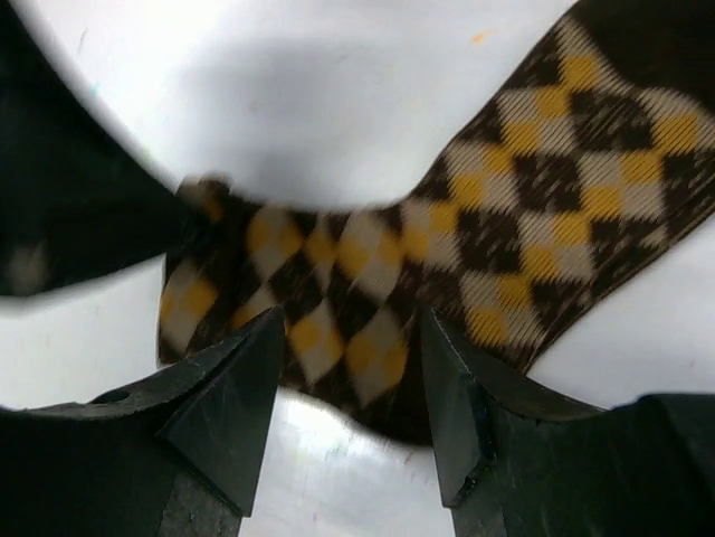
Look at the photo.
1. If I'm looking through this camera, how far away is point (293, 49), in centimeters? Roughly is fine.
About 21 cm.
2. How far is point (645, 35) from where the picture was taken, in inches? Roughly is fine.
About 6 in.
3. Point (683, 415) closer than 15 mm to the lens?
No.
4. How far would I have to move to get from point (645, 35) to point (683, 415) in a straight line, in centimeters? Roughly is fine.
About 18 cm.
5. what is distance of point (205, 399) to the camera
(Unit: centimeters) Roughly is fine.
About 8 cm.
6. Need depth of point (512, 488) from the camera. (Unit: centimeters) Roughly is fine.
About 6 cm.
